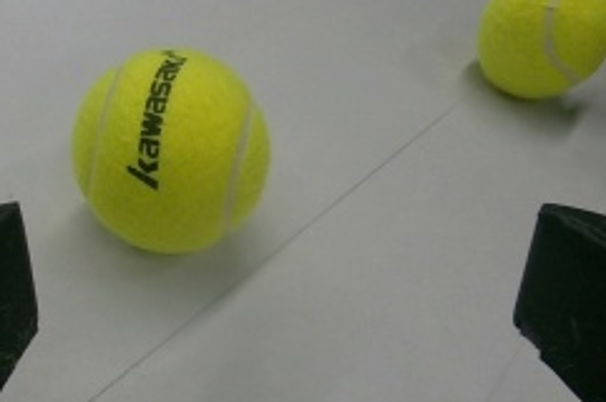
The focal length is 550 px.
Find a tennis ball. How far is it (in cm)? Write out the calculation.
Pixel: (169, 134)
Edge pixels: (170, 51), (170, 252)
Span in the image = 252 − 51 = 201 px
Real span ≈ 6.1 cm
Depth = focal length × real span / span in the image = 550 × 6.1 / 201 = 16.7 cm
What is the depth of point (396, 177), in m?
0.25
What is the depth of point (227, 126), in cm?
15.9
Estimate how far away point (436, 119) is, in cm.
28.3
